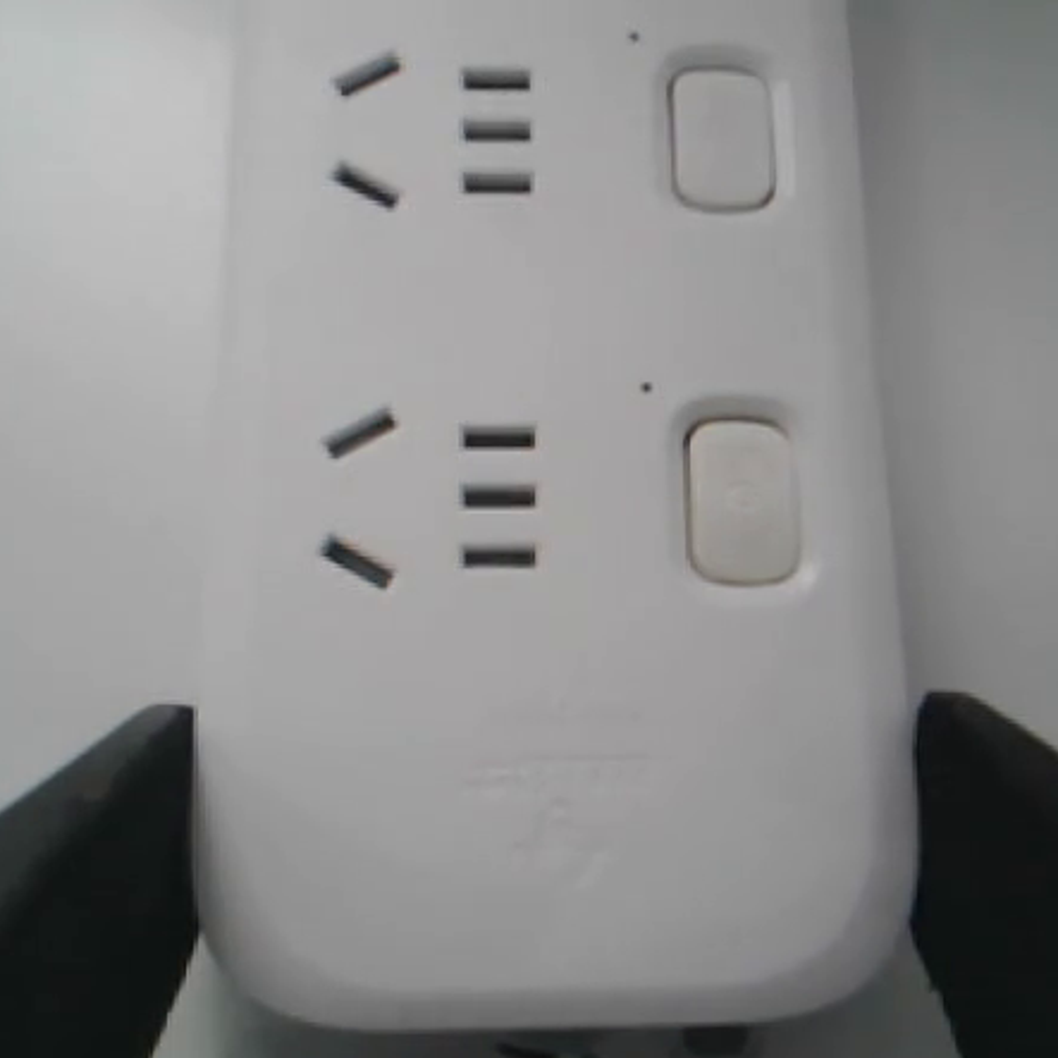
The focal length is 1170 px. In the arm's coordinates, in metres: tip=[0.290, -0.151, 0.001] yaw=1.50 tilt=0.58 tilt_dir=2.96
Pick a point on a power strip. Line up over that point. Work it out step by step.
Power strip: pixel (550, 720)
Spot straight below the gripper: (561, 833)
Error right in the picture ≈ -0.003 m
Error up in the picture ≈ 0.011 m
Picture right, in the arm's axes = (cos(yaw), sin(yaw)) = (cos(1.50), sin(1.50)) = (0.071, 0.997)
Picture up, in the arm's axes = (-sin(yaw), cos(yaw)) = (-0.997, 0.071)
Move = error right · picture right + error up · picture up = -0.003 · (0.071, 0.997) + 0.011 · (-0.997, 0.071) = (-0.011, -0.002) m
New position = tip + move = (0.290, -0.151) + (-0.011, -0.002) = (0.279, -0.153) m
Distance to move = √((-0.011)² + (-0.002)²) = 0.011 m
Lined up before the move (within 0.02 m)? 0.011 < 0.02, so yes
